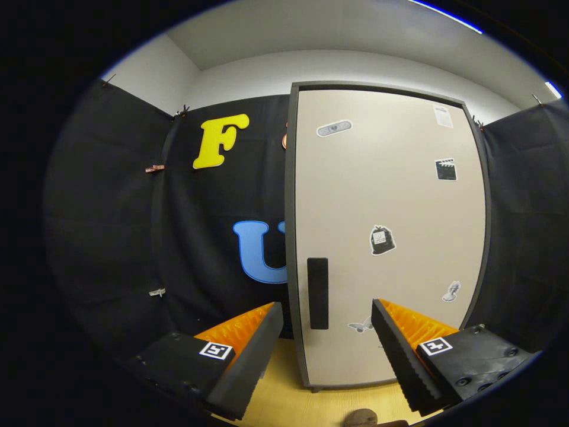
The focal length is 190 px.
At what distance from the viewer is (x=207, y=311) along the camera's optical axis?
0.815 meters

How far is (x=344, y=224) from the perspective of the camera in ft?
0.887

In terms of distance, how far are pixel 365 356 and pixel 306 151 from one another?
45.2 centimetres

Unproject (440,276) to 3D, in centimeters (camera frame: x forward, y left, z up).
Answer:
(22.4, -24.8, -11.8)

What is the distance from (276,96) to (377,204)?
877 mm

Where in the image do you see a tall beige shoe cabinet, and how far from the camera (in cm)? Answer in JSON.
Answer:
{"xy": [386, 236], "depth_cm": 25.3}

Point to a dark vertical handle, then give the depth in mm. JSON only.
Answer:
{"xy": [318, 293], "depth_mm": 244}

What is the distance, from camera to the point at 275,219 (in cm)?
78.8

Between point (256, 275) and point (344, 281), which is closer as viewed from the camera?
point (344, 281)

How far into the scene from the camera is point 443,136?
22.6cm

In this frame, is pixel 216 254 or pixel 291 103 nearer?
pixel 291 103

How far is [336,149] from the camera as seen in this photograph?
0.276m

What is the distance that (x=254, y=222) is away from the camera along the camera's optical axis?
2.638 feet

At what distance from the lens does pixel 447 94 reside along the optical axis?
2.252ft

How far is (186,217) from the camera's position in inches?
33.10

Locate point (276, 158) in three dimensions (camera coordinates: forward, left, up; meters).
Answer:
(0.789, 0.041, 0.266)

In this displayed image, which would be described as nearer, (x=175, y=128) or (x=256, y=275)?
(x=256, y=275)

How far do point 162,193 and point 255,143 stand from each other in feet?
1.814

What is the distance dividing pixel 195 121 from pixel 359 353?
1.253m
